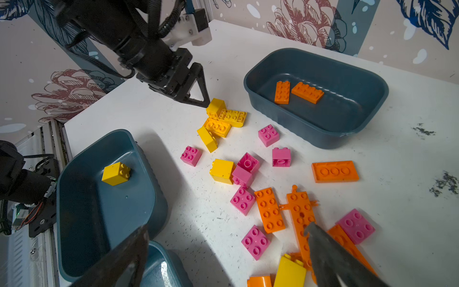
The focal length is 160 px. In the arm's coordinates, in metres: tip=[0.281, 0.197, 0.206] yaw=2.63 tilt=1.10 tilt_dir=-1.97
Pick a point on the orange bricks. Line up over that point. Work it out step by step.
Orange bricks: pixel (270, 211)
Going straight down, the gripper lands at: (252, 251)
Gap right in the picture ≈ 0.034 m
Gap up in the picture ≈ 0.052 m
Picture right, in the arm's axes = (cos(yaw), sin(yaw)) = (cos(2.63), sin(2.63)) = (-0.872, 0.490)
Picture up, in the arm's axes = (-sin(yaw), cos(yaw)) = (-0.490, -0.872)
Move = gap right × picture right + gap up × picture up = 0.034 × (-0.872, 0.490) + 0.052 × (-0.490, -0.872) = (-0.055, -0.029) m
Target = tip + move = (0.281, 0.197) + (-0.055, -0.029) = (0.226, 0.168) m
Distance to move = √((-0.055)² + (-0.029)²) = 0.062 m
Lined up before moving (within 0.02 m)? 0.062 ≥ 0.02, so no
